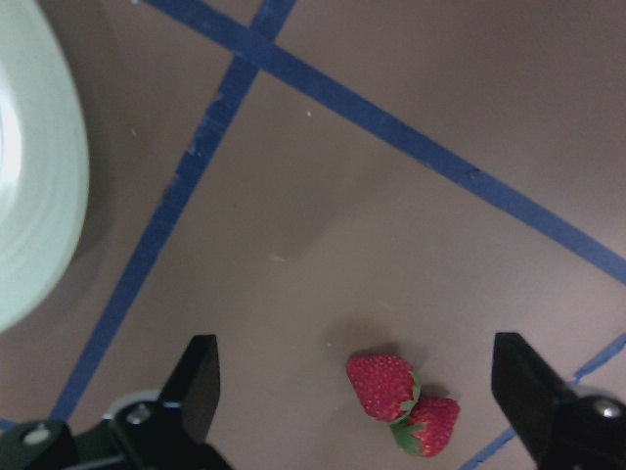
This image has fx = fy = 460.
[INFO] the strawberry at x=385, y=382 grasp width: 0.029 meters
